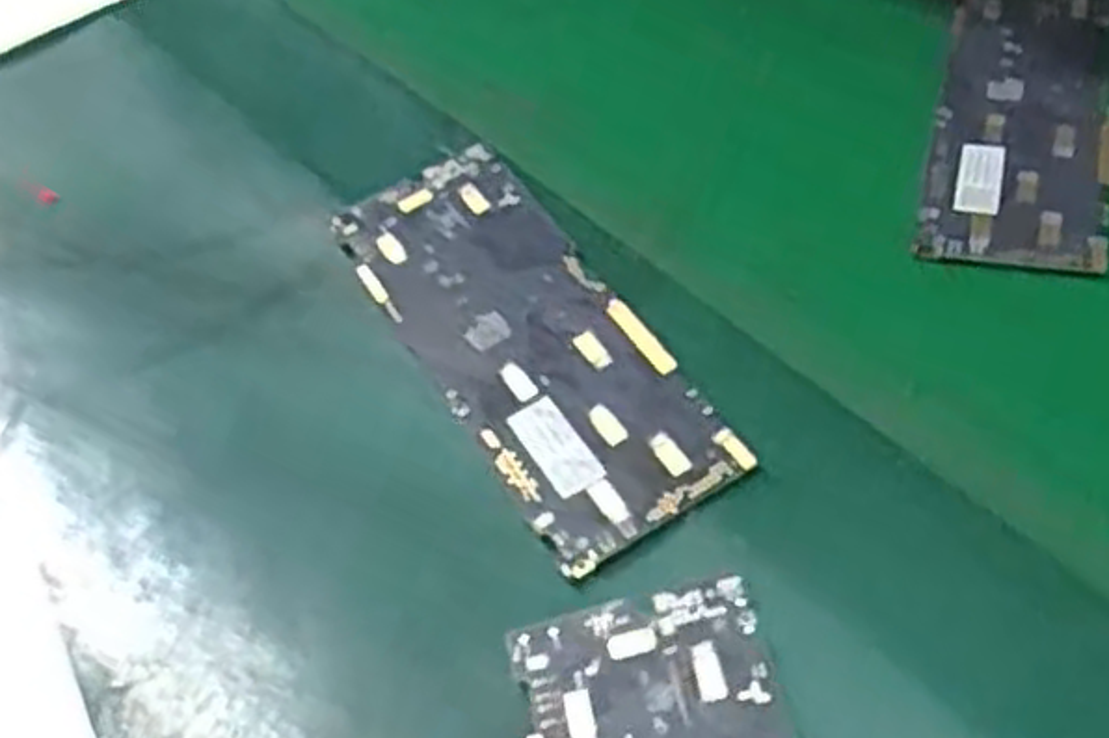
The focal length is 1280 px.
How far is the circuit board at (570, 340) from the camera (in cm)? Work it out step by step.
Edges: (419, 172), (667, 527)
Actual span ≈ 9.7 cm
Apparent span = sqrt((667 - 419)^2 + (527 - 172)^2) = 433 px
Depth = focal length * actual span / apparent span = 1280 * 9.7 / 433 = 28.7 cm
